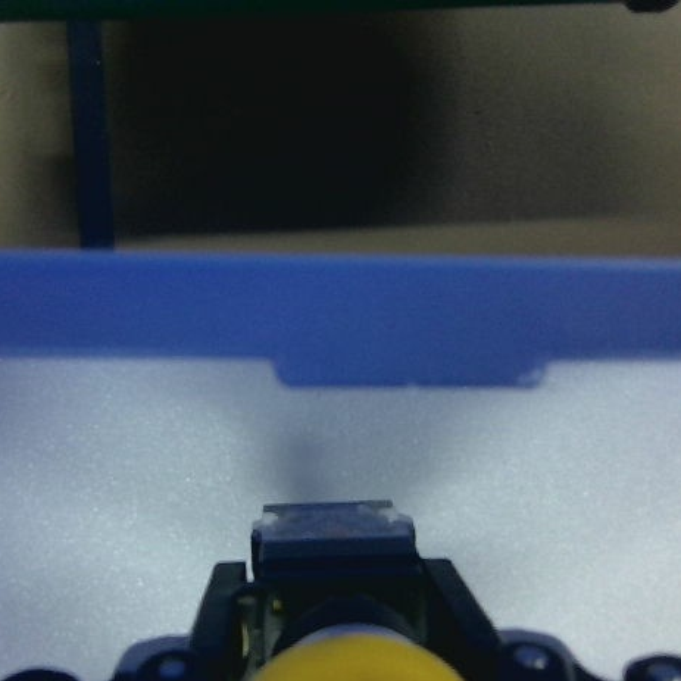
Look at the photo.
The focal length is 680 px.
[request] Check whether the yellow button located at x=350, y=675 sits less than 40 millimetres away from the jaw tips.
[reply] No.
